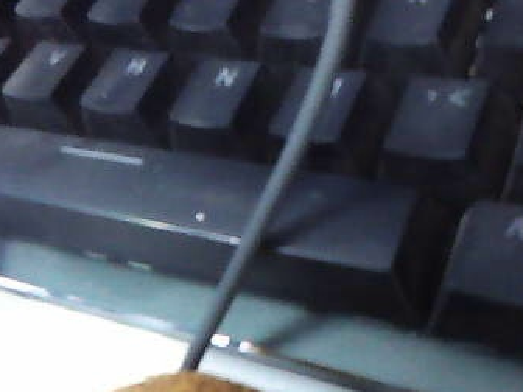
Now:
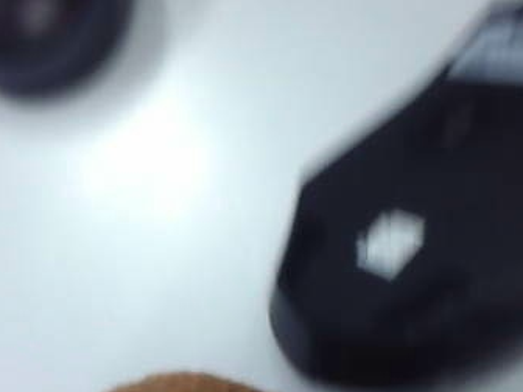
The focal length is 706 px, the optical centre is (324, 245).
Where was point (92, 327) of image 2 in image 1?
out of view
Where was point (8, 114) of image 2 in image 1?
out of view
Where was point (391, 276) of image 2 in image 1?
out of view
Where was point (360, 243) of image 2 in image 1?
out of view
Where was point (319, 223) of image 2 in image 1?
out of view
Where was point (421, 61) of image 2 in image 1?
out of view
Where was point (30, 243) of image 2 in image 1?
out of view
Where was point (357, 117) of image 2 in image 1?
out of view
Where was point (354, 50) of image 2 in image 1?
out of view
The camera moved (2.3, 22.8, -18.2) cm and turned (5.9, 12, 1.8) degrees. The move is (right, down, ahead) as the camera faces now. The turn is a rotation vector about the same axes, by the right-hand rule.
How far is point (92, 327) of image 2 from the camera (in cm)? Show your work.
Match in image 1: out of view, so can't triangulate
Estimated depth ≈ 16.2 cm
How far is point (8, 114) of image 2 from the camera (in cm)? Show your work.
Match in image 1: out of view, so can't triangulate
Estimated depth ≈ 20.8 cm
